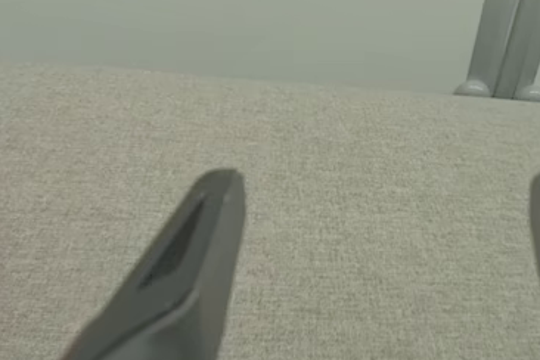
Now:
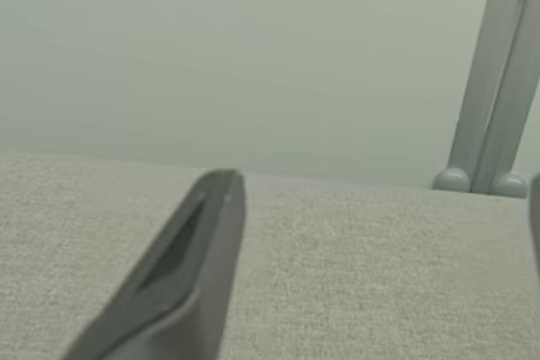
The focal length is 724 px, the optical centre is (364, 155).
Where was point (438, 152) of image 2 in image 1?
[461, 51]
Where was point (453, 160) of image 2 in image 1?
[476, 62]
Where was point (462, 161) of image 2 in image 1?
[485, 65]
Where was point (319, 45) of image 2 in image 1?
out of view
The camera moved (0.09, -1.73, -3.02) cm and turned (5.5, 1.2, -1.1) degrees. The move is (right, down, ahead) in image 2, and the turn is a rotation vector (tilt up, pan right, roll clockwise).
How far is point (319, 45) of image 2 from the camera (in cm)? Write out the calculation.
Match in image 1: out of view, so can't triangulate
Depth by eye ≈ 71.7 cm
